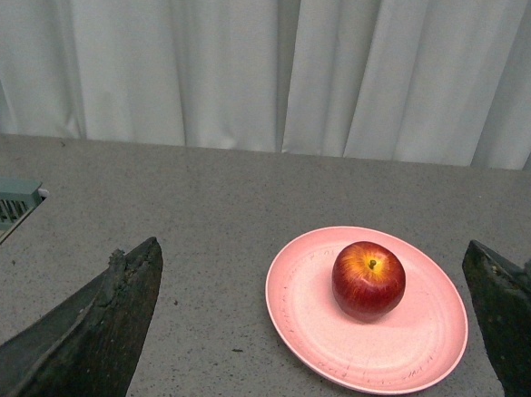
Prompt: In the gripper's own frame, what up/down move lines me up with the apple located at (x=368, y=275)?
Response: The gripper should go 0.20 metres down.

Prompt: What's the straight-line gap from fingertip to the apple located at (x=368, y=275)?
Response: It measures 0.30 metres.

